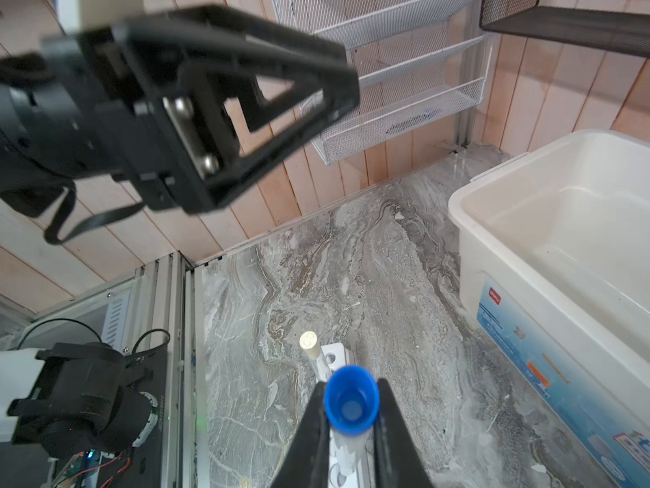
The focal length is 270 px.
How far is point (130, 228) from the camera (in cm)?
53.0
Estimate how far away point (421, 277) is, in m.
0.443
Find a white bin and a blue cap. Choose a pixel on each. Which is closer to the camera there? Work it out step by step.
White bin: at (608, 246), depth ≈ 36.0 cm
Blue cap: at (351, 400), depth ≈ 8.0 cm
Comparison: 8.0 < 36.0
Answer: blue cap
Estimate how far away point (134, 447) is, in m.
0.339
